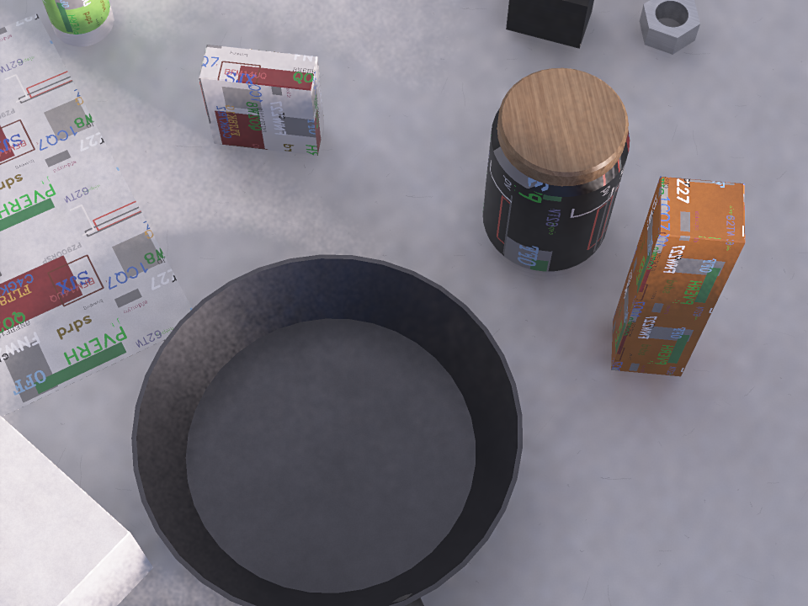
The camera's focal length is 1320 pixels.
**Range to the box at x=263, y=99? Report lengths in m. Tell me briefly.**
Somewhere near 0.89 m.

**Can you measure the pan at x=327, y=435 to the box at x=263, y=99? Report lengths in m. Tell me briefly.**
roughly 0.23 m

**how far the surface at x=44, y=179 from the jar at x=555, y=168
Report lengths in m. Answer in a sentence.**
My estimate is 0.38 m.

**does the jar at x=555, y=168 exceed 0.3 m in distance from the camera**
yes

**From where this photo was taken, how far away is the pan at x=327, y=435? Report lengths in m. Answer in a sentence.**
It's about 0.85 m away.

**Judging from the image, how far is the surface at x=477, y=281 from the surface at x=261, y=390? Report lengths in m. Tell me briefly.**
Roughly 0.17 m in a straight line.

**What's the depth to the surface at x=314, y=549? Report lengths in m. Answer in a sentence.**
It's about 0.82 m away.

